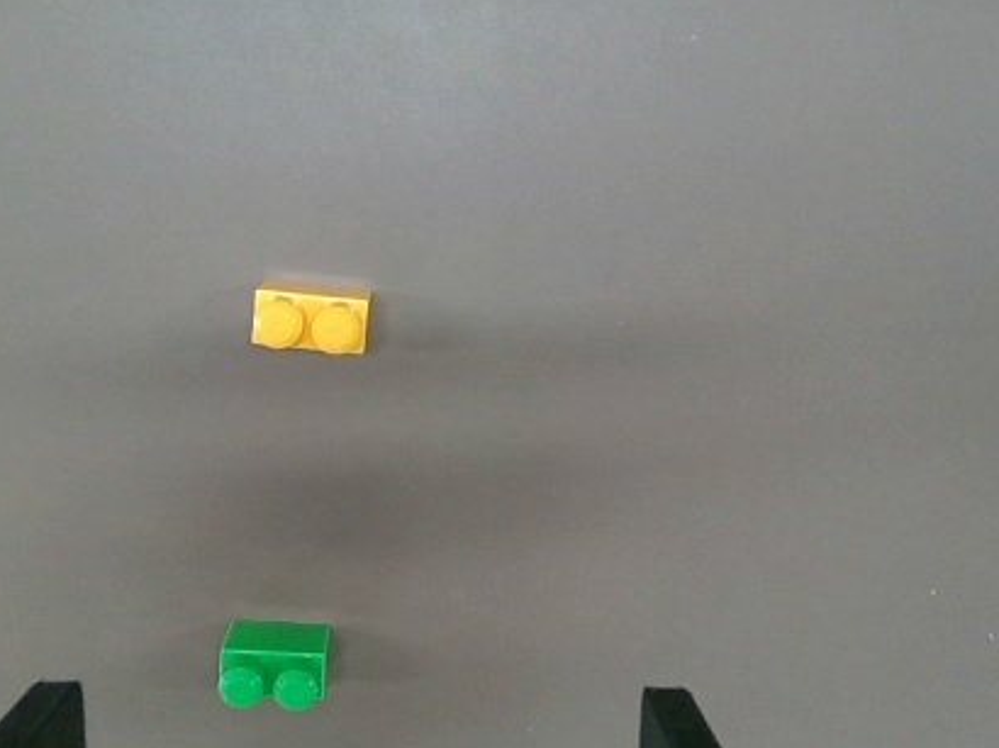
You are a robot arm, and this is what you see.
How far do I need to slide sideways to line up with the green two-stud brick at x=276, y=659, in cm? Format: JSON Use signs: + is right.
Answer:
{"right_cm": -8.0}
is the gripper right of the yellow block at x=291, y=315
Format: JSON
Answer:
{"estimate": true}
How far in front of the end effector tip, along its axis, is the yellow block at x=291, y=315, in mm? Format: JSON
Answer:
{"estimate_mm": 357}
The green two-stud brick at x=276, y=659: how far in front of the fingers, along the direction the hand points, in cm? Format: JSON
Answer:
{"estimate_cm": 38.5}
